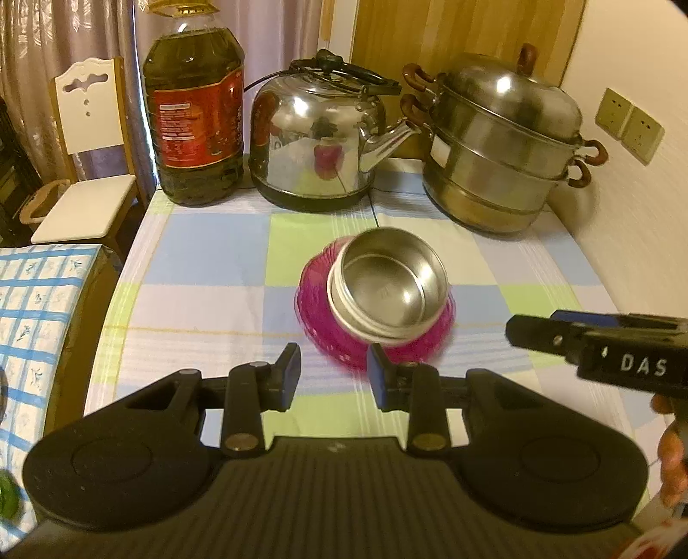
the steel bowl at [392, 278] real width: 5 inches
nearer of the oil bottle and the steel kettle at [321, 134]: the oil bottle
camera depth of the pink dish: 13 inches
